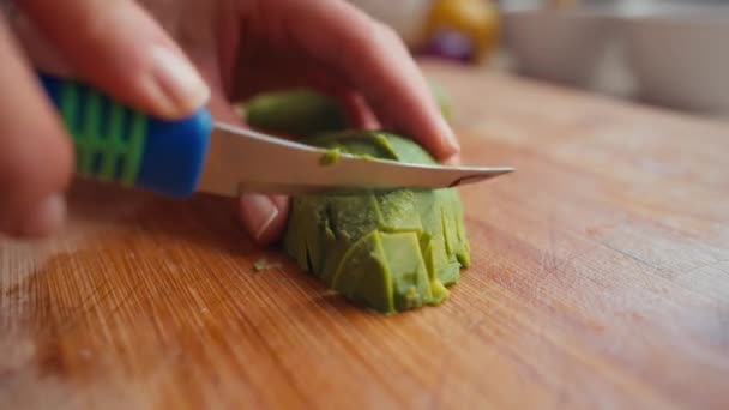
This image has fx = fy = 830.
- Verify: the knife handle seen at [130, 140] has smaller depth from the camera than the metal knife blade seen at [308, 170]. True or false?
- True.
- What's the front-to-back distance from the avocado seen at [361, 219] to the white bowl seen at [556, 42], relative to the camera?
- by 13.7 inches
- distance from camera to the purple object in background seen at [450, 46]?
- The purple object in background seen at [450, 46] sits about 26.8 inches away.
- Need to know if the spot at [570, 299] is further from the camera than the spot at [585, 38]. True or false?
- False.
